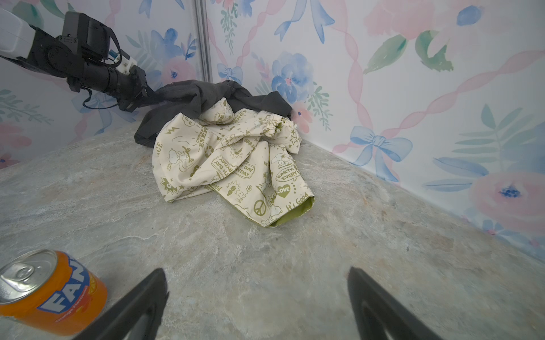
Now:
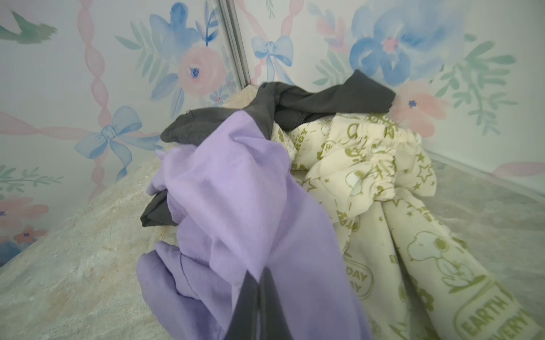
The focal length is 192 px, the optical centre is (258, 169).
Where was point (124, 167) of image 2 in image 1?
[103, 128]
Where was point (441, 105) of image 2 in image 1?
[310, 115]
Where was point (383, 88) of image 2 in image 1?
[286, 103]
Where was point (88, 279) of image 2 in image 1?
[78, 183]
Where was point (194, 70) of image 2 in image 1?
[173, 73]
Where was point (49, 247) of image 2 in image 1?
[35, 166]
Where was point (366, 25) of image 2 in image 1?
[278, 69]
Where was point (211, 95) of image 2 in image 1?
hidden
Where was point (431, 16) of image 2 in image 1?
[301, 71]
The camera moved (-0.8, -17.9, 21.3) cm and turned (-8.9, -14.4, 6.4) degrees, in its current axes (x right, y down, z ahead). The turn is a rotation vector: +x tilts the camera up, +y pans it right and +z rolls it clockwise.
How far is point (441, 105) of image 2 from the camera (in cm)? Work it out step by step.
Match in image 1: (310, 115)
Lens distortion: small
Without the rotation = (310, 115) rotated by (8.9, 14.4, -6.4) degrees = (363, 63)
Disparity in x = 363 - 441 = -78 px
Pixels from centre = 363 - 258 = 105 px
Depth = (focal length × move right - pixels from centre × move ahead) / disparity = (192 × (-0.8) - 105 × 21.3) / (-78) = (-153.6 - 2236.5) / (-78) = -2390.1 / (-78) = 30.6 cm
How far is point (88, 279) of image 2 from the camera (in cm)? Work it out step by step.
Match in image 1: (78, 183)
Lens distortion: small, but non-square pixels can throw off triangulation
Depth ≈ 31.7 cm
